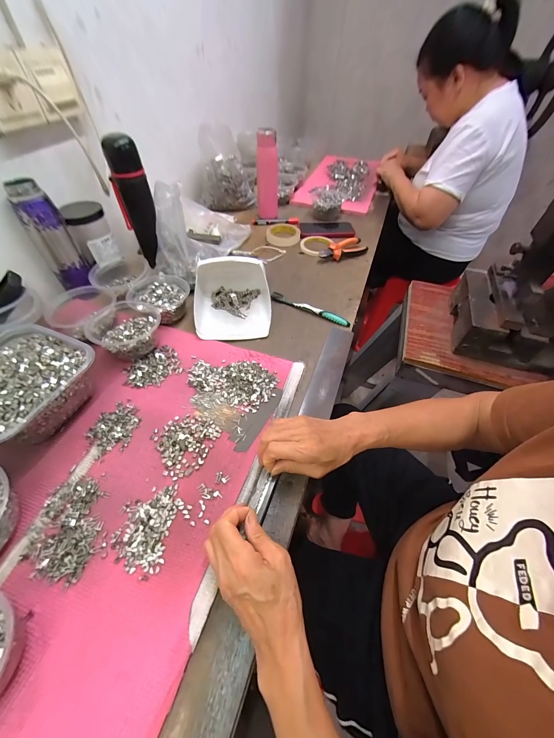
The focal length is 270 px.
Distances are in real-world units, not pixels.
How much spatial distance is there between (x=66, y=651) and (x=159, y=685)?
0.320ft

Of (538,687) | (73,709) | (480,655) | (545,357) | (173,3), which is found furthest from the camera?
(173,3)

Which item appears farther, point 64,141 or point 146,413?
point 64,141

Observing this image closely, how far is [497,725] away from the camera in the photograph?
182 millimetres

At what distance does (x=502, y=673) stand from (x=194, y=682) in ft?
0.86

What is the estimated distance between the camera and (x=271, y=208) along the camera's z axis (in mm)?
930

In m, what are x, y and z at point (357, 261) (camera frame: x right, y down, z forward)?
(0.215, -0.289, 0.735)

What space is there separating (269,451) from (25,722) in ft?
1.01

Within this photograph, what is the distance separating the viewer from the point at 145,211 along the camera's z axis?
61.8 cm

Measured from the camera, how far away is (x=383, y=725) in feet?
1.14

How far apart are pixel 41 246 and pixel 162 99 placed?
0.61 meters

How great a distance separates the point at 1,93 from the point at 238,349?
531mm

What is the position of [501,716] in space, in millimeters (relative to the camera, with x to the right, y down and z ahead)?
(149, 232, 183)

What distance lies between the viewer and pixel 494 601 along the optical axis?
0.22 metres

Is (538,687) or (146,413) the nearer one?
(538,687)

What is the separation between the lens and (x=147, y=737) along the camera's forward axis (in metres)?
0.23

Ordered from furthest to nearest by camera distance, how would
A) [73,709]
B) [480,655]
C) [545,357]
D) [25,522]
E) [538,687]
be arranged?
[545,357] > [25,522] > [73,709] > [480,655] > [538,687]

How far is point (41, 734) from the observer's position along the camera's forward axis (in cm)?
23.4

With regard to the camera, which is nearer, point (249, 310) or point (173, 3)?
point (249, 310)

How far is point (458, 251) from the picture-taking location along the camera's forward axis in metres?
1.00

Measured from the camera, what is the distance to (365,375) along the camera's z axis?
3.566 ft

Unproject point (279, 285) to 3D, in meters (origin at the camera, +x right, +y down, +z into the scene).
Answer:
(0.005, -0.193, 0.631)

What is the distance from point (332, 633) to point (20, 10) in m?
1.08
